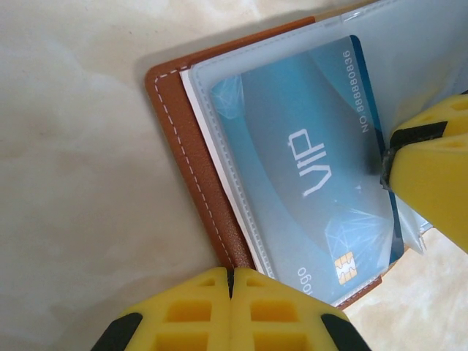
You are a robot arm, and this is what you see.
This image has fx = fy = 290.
Measure how far the blue card located at (307, 167) is from the gripper's fingertips. No need to be exact. Tell me briefly. -> 2 in in a straight line.
Vertical misalignment, gripper frame, to the card holder located at (183, 139): how much and which way? No need to be exact. Tell me briefly. -> That's 2 in up, gripper frame.
In order to align with the gold chip located at (344, 268), should the arm translate left or right? Tell me briefly. -> The gold chip located at (344, 268)? right.
